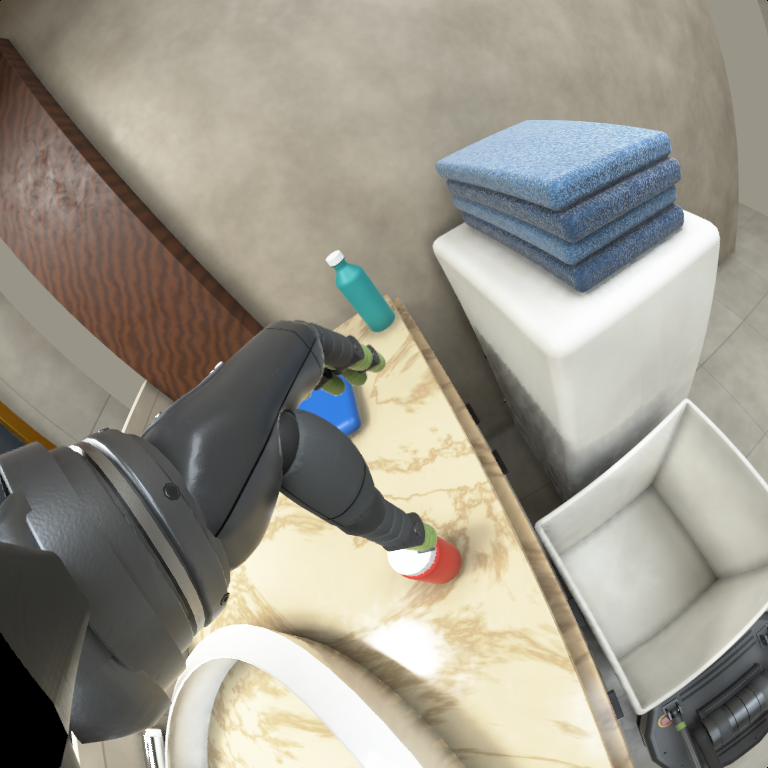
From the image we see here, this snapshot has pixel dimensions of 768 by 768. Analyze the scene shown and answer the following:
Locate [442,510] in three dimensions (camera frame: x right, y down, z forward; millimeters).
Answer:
(76, 165, 401)

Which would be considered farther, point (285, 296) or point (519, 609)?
point (285, 296)

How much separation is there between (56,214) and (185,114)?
1.275 feet

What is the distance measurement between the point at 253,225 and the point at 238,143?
208mm

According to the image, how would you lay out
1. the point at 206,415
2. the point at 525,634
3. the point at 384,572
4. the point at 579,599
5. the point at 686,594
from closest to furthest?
the point at 206,415 → the point at 525,634 → the point at 384,572 → the point at 579,599 → the point at 686,594

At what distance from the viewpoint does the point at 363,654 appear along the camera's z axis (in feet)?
1.043

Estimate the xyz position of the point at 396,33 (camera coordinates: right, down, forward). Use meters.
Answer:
(0.028, -0.791, 0.431)

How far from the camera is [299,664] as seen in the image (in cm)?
26.3

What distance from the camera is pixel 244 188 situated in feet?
2.009

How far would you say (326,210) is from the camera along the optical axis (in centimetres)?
69.8

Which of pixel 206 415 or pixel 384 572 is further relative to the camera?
pixel 384 572

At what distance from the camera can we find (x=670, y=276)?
360 millimetres

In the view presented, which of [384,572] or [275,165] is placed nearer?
[384,572]

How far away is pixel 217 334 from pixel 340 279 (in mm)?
364

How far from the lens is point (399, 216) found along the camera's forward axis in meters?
0.746

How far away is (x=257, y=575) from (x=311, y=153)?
0.871 m

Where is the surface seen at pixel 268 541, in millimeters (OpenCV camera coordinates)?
(-209, 285, 519)

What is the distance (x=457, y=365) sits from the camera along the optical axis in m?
1.109

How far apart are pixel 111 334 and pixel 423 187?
899mm

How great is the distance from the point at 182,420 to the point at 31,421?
3.544 ft

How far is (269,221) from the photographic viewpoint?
680mm

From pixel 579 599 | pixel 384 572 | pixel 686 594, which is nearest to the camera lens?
pixel 384 572

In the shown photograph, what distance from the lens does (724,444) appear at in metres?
0.424
